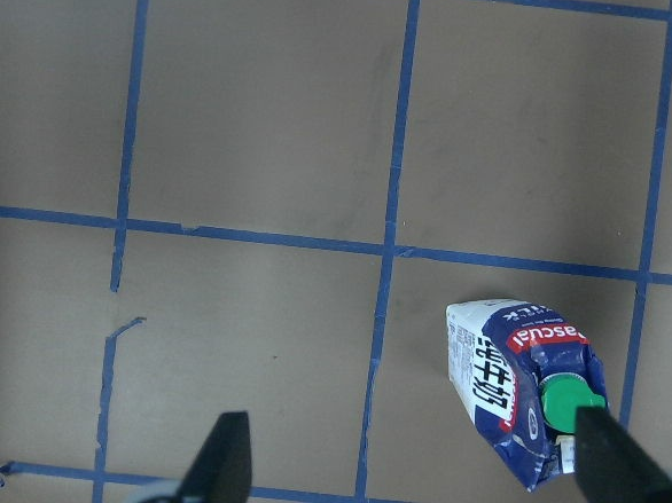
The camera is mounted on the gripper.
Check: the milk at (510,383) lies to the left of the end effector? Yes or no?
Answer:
No
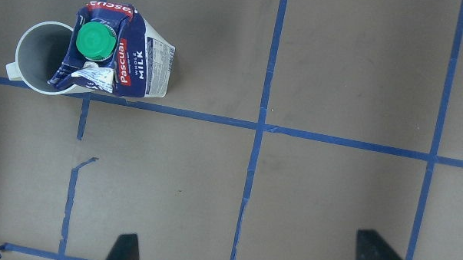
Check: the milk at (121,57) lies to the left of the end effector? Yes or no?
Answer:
Yes
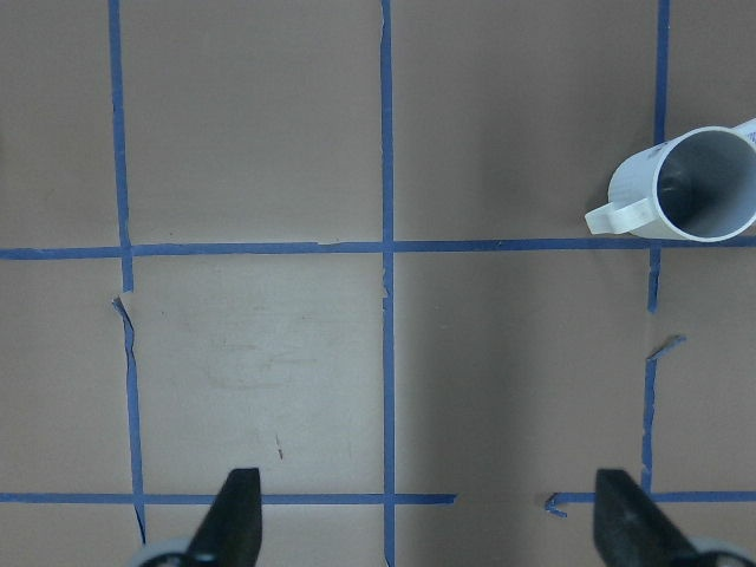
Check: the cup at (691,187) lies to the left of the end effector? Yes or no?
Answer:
No
